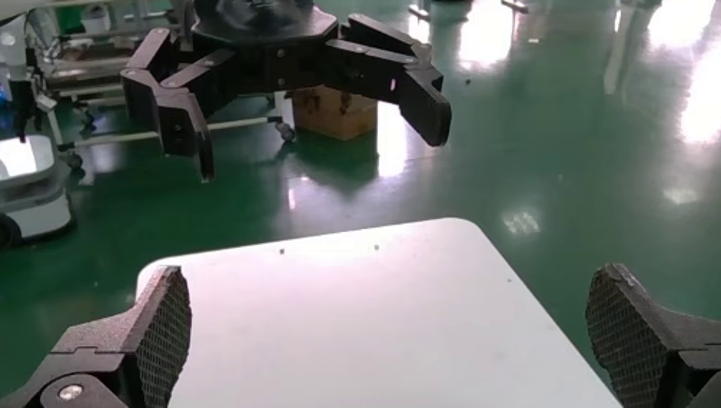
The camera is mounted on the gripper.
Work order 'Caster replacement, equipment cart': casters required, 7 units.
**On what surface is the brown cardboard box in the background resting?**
On the green floor

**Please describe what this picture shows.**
The picture shows a bare white tabletop with black gripper fingers at both lower edges, another black multi-fingered gripper above, and a glossy green floor with wheeled equipment and a brown box in the background.

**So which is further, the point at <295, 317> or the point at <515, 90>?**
point at <515, 90>

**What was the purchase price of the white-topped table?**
The purchase price of the table cannot be determined from the photo.

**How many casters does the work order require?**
7 units

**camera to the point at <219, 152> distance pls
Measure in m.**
3.3

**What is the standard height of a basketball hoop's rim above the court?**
10 feet (about 3.05 metres)

